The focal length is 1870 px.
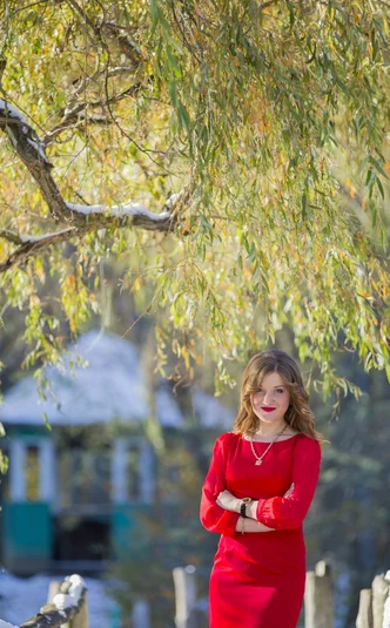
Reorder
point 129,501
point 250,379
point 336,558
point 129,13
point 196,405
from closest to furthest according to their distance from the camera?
point 250,379, point 129,13, point 336,558, point 196,405, point 129,501

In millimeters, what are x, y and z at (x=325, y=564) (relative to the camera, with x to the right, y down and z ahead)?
(811, 1550, 11561)

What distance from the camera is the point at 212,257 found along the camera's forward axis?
989 cm

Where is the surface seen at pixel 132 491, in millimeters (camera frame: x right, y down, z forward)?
(-1200, 3387, 35636)

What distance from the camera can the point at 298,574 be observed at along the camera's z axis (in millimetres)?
6779

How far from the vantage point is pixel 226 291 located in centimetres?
1029

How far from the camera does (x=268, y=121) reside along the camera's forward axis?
24.8ft

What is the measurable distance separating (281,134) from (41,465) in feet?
94.5

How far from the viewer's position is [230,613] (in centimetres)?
672

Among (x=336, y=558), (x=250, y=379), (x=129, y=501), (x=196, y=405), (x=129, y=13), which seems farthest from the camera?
(x=129, y=501)

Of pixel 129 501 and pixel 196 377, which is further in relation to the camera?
pixel 129 501

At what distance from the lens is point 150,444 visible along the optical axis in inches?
1315

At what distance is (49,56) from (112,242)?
1003mm

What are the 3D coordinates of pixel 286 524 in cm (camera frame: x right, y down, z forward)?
(32, 74, 659)

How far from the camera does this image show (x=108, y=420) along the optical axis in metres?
29.1

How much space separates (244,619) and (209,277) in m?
3.80

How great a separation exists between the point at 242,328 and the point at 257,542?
378 centimetres

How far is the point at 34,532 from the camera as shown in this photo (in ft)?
112

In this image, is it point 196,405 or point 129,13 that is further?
point 196,405

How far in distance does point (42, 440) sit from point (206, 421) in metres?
8.62

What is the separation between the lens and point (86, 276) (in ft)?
35.6

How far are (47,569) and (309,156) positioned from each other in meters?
27.0

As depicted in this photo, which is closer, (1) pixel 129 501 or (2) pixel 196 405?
(2) pixel 196 405
